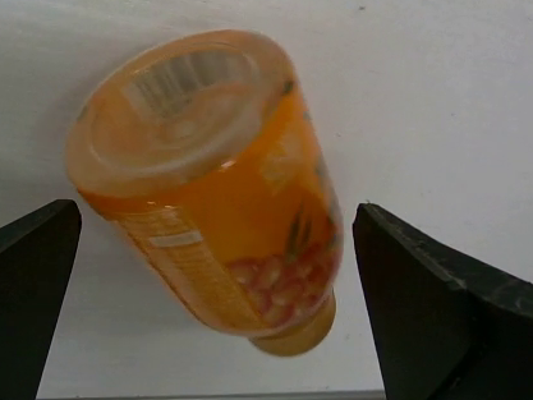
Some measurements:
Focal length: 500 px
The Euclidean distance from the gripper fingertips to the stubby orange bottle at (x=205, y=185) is 3.4 cm.
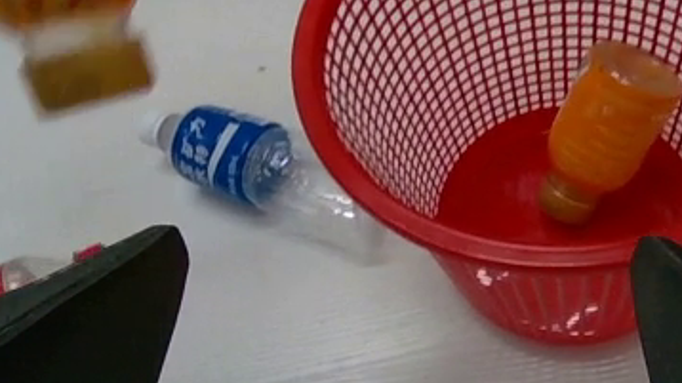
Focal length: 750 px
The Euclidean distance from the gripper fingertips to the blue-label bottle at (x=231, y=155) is 41.2 cm.
